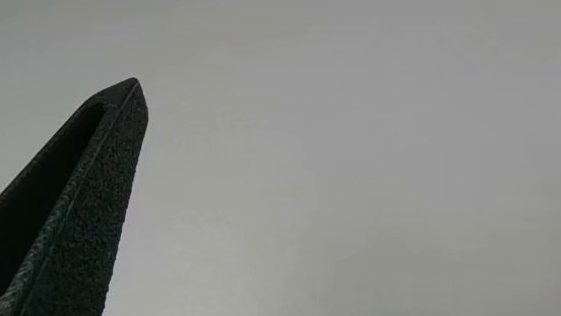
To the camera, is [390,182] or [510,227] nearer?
[510,227]

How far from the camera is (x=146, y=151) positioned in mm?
312

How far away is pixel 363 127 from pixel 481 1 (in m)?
0.12

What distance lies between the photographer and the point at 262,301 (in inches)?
9.77

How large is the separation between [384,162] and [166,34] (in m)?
0.17

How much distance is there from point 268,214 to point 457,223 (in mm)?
78

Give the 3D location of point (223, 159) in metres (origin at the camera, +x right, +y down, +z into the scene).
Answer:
(-0.025, 0.000, 0.305)

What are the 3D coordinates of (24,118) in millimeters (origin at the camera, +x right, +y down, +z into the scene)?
(-128, -21, 348)

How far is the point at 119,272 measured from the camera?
0.27 m

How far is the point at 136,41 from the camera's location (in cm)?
38.4

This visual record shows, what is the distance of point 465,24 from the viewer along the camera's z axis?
35.2 cm

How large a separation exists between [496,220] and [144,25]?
9.45 inches

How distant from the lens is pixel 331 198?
27.8cm

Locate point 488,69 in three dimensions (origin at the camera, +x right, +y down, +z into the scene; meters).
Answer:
(0.106, -0.045, 0.322)

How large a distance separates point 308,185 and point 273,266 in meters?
0.04

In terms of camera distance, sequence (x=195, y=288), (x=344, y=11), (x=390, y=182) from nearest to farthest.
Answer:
(x=195, y=288), (x=390, y=182), (x=344, y=11)

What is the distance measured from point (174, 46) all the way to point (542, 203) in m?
0.22

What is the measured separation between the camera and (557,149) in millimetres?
277

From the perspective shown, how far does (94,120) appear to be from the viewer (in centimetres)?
11.0

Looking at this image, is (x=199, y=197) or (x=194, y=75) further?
(x=194, y=75)

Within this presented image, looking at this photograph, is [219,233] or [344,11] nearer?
[219,233]

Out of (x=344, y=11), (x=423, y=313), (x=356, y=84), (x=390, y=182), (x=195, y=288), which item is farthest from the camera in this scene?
(x=344, y=11)

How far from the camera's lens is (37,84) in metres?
0.37
